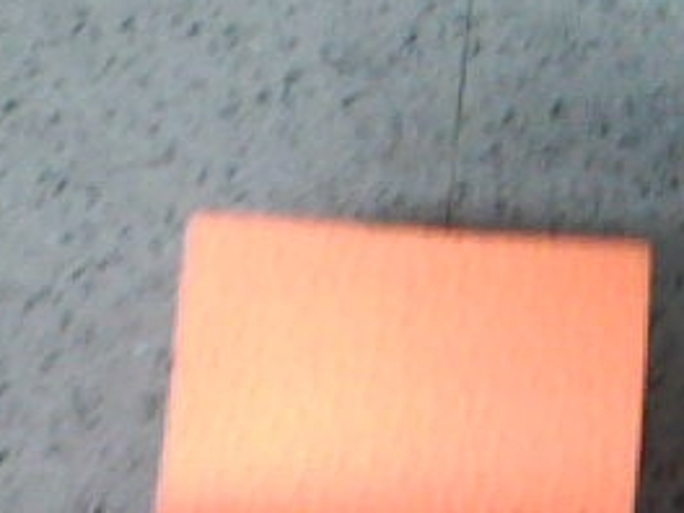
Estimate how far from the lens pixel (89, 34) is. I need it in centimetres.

Around 24.5 centimetres.

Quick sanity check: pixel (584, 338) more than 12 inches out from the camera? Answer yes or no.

No.

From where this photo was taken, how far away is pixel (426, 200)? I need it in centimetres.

Estimated at 23.2 centimetres.

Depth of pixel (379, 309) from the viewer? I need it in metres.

Close to 0.165 metres.

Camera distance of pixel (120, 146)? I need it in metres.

Depth: 0.239 metres.

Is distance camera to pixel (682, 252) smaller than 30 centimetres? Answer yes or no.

Yes.

